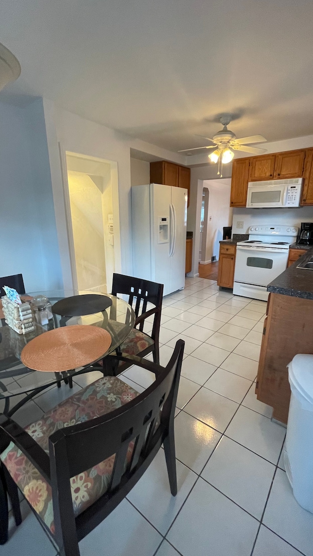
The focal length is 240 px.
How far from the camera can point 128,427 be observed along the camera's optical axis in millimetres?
666

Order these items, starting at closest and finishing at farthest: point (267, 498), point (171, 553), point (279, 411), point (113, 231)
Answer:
point (171, 553) → point (267, 498) → point (279, 411) → point (113, 231)

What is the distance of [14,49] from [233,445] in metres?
2.93

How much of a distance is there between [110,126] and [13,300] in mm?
2608

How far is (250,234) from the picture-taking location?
4.30 m

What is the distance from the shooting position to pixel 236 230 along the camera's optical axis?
4.51 meters

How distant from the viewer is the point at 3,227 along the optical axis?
248 cm

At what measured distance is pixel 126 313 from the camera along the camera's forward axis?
1686 mm

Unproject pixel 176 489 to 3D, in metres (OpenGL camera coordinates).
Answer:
(0.10, -1.03, -1.15)

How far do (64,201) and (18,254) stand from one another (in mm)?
783

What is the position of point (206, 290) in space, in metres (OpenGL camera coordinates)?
(0.92, -0.23, -4.39)

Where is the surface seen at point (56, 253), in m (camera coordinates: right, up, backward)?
(-1.13, 0.28, -2.66)

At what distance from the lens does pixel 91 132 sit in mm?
2833

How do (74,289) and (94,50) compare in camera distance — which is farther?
(74,289)

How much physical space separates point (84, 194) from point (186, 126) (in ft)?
6.14

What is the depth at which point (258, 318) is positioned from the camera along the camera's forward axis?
315 centimetres

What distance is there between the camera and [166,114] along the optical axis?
8.51ft

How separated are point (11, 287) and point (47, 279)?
3.11 ft

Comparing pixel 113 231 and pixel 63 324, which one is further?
pixel 113 231

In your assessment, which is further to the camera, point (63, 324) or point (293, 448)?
point (63, 324)

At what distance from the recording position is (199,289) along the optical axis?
4.45 meters

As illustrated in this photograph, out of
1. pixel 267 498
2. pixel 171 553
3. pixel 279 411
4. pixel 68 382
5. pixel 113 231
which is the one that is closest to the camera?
pixel 171 553

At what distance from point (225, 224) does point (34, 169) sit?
612 centimetres
